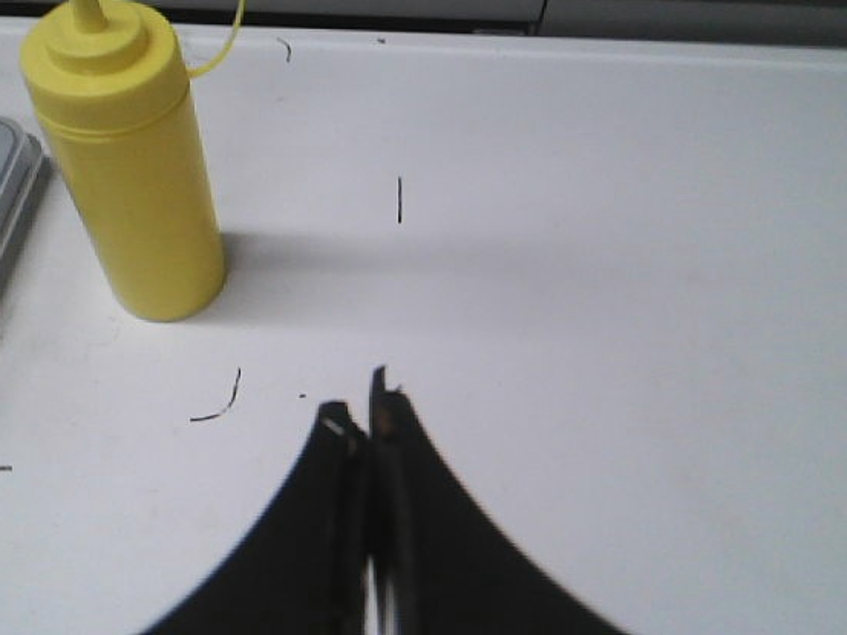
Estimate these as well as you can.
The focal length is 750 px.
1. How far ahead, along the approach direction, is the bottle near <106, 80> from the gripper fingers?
About 18.7 cm, forward only.
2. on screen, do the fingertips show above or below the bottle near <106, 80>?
The fingertips appear below the bottle near <106, 80> in the picture.
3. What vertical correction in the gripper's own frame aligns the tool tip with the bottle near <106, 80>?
Move the gripper 3.1 cm up.
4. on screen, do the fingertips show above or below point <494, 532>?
In the picture, the fingertips are above point <494, 532>.
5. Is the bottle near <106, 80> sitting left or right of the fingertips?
For the bottle near <106, 80>, it's left.
